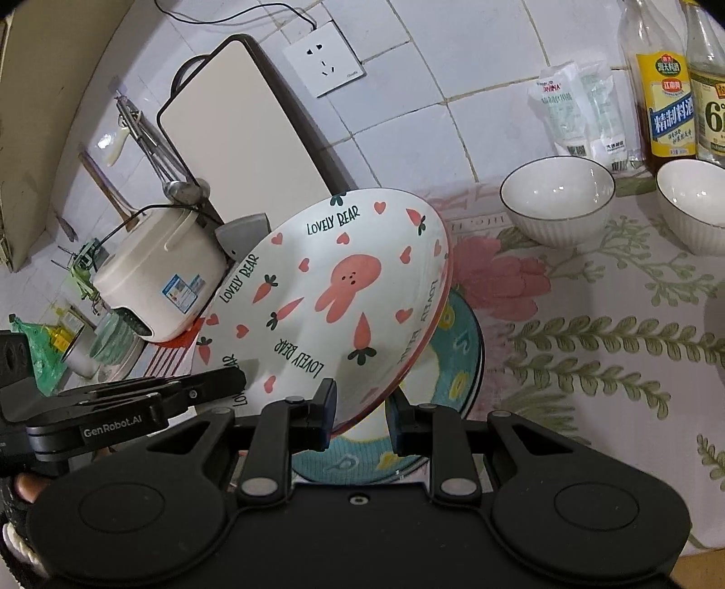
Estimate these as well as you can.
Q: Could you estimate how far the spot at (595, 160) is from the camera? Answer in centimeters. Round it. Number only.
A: 29
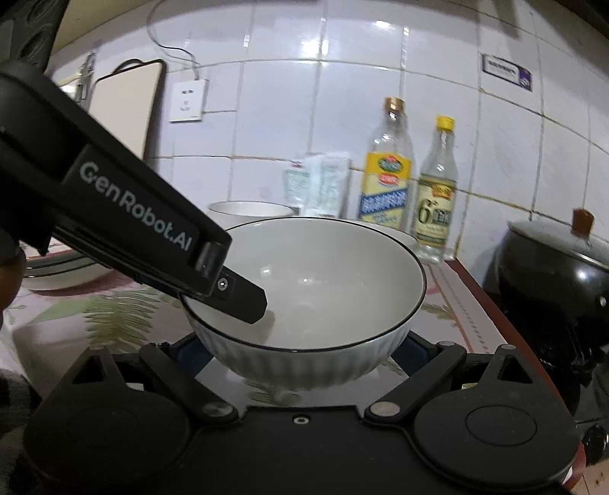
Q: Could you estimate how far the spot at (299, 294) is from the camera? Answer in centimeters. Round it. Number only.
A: 16
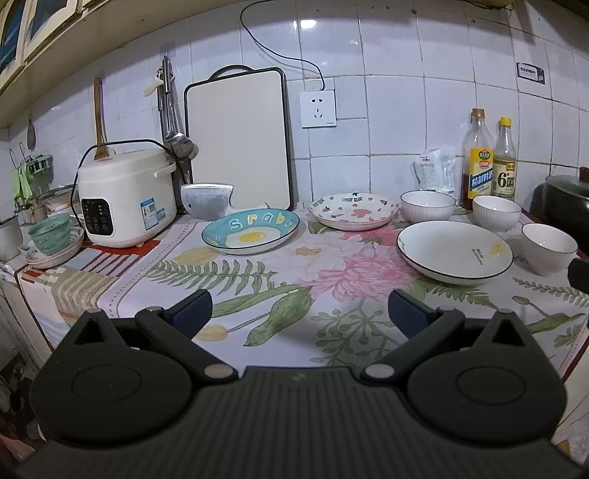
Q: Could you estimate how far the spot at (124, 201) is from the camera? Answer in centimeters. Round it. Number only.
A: 51
